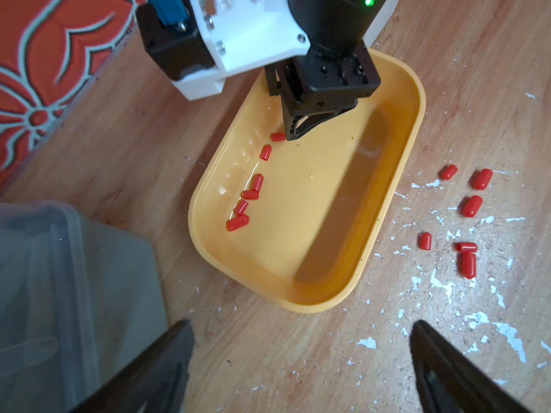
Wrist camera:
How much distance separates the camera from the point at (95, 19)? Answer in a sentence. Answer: The point at (95, 19) is at a depth of 0.357 metres.
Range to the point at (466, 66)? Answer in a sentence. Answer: The point at (466, 66) has a depth from the camera of 0.271 metres.
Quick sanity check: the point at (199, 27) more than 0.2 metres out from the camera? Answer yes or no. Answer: No
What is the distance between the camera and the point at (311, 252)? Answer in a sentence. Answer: From the lens, the point at (311, 252) is about 0.256 metres away.
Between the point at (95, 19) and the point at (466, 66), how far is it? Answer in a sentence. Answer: The actual distance between the point at (466, 66) and the point at (95, 19) is close to 0.521 metres.
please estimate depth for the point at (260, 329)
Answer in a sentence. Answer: The camera sees the point at (260, 329) at a depth of 0.252 metres.
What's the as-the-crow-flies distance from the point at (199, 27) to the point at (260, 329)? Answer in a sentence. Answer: The vector from the point at (199, 27) to the point at (260, 329) has a length of 0.249 metres.
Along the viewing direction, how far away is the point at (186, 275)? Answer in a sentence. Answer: Along the camera's viewing axis, the point at (186, 275) is 0.278 metres out.
